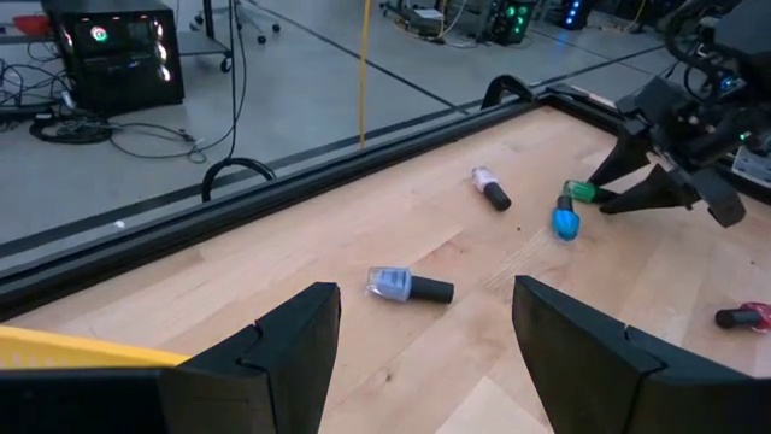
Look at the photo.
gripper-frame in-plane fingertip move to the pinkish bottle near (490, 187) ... 95 millimetres right, then 50 millimetres down
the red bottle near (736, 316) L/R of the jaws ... right
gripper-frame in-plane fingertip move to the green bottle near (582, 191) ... 206 millimetres right, then 62 millimetres down
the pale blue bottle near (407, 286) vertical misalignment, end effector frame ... 84 millimetres down
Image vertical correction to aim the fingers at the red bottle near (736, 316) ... down
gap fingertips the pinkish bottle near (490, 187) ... 315 millimetres
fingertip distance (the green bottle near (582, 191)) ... 390 millimetres
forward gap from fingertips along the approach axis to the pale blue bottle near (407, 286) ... 151 millimetres
